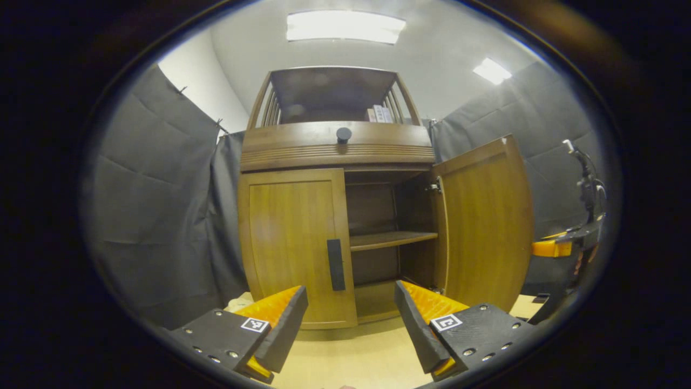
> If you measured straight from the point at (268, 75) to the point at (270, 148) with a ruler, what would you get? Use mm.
around 579 millimeters
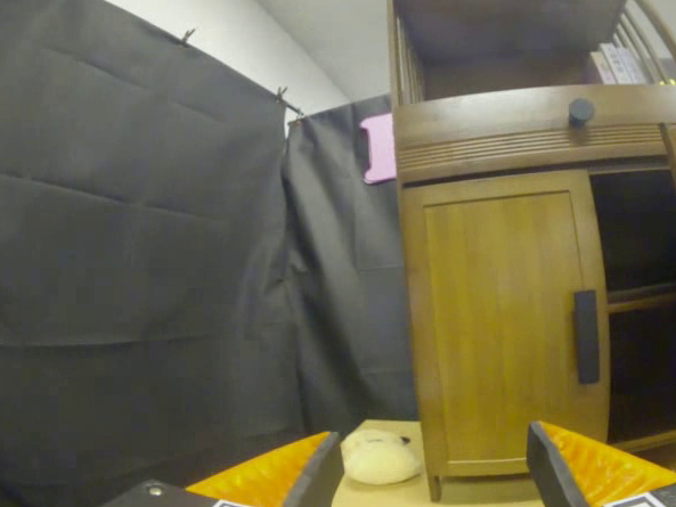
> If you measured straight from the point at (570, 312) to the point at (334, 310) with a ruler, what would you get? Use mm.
around 1118 millimeters
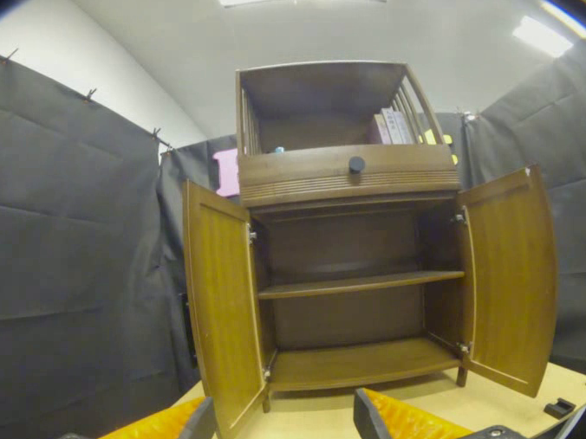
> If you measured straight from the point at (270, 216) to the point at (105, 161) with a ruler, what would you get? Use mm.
around 1089 millimeters
